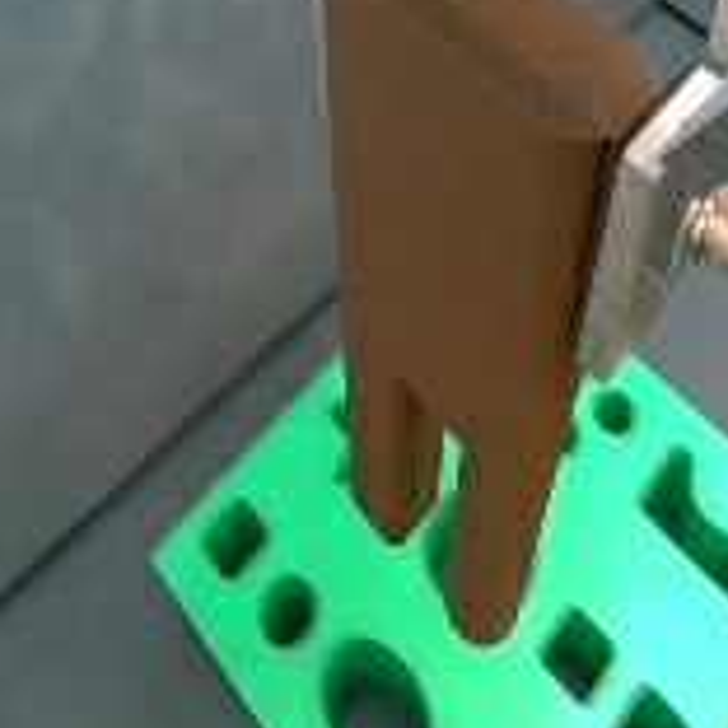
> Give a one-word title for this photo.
Insertion
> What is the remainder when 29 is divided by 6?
The remainder is 5, since 6 times 4 is 24.
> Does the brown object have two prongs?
Yes, two prongs pointing down.
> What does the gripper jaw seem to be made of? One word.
Metal
> What depth does the camera see point x=725, y=352 at? Round it. Spell it out.
seventeen inches
